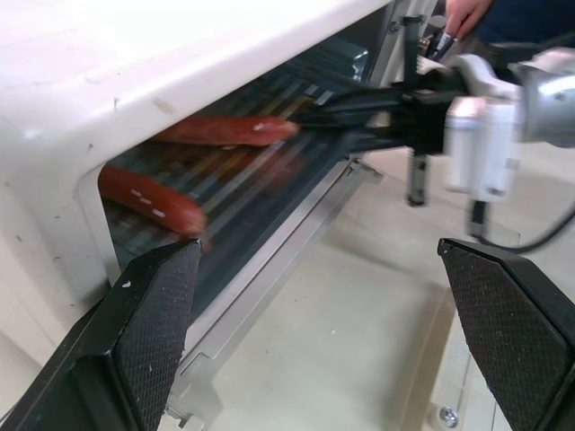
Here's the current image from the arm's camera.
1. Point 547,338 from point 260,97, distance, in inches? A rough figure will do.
9 in.
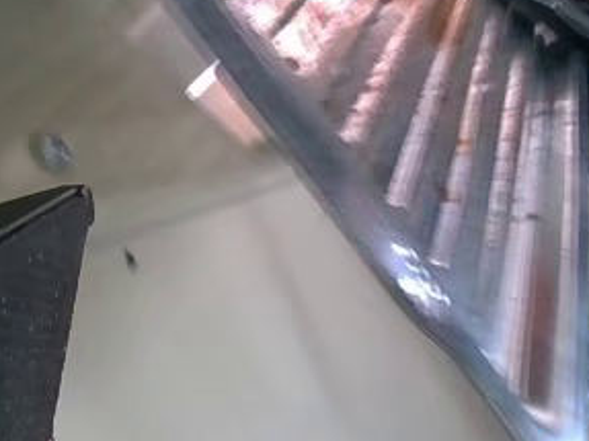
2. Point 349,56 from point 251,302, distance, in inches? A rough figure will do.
5 in.
